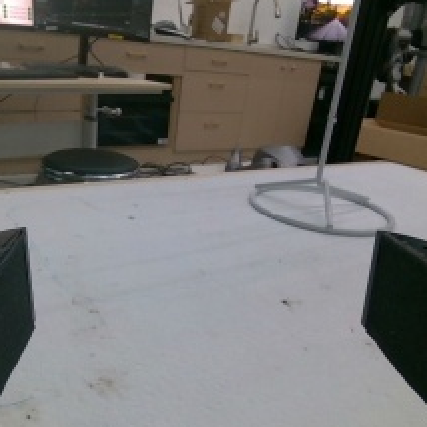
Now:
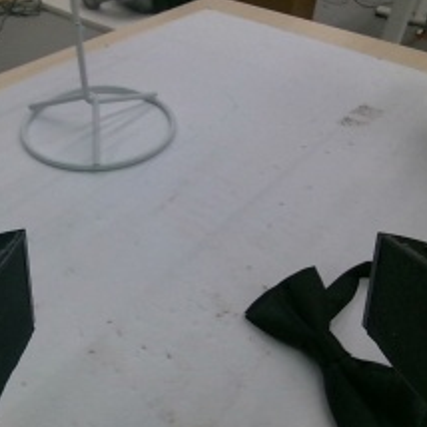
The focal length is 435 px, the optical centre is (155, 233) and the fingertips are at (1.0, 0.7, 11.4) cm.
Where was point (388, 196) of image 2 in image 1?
out of view
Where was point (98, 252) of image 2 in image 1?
[349, 281]
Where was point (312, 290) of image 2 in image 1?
out of view
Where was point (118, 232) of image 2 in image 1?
[365, 273]
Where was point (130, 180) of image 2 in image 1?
[363, 244]
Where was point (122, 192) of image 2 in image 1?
[358, 250]
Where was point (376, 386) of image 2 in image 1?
out of view
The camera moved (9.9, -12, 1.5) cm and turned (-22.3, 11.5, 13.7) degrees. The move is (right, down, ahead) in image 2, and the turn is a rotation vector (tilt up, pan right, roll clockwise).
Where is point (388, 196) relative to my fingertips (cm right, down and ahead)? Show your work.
In image 1: out of view, so can't triangulate
Estimated depth ~ 32.3 cm
Right of the camera = (x - centre x) * depth / focal length = (388 - 155) * 32.3 / 435 = 17.3 cm
Down from the camera = (y - centre y) * depth / focal length = (196 - 233) * 32.3 / 435 = -2.7 cm
From the fingertips = (right, down, depth) - fingertips = (17.3, -2.7, 32.3) - (1.0, 0.7, 11.4) = (16.3, -3.4, 20.9) cm
Would the fingertips close on that exact spot? no
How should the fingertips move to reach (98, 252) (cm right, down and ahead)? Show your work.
In image 1: (349, 281)
Lens distortion: small
Without the rotation = (349, 281) rotated by (22.3, -11.5, -13.7) degrees = (244, 74)
Shift in y = 74 - 252 = -178 px
Pixels from centre = 74 - 233 = -159 px
Depth = (focal length * move down - pixels from centre * move ahead) / shift = (435 * (-12) - (-159) * 1.5) / (-178) = (-5220 - (-238.5)) / (-178) = -4981.5 / (-178) = 28.0 cm
Right of the camera = (x - centre x) * depth / focal length = (98 - 155) * 28.0 / 435 = -3.7 cm
Down from the camera = (y - centre y) * depth / focal length = (252 - 233) * 28.0 / 435 = 1.2 cm
From the fingertips = (right, down, depth) - fingertips = (-3.7, 1.2, 28.0) - (1.0, 0.7, 11.4) = (-4.7, 0.5, 16.6) cm
Would the fingertips close on that exact spot? no
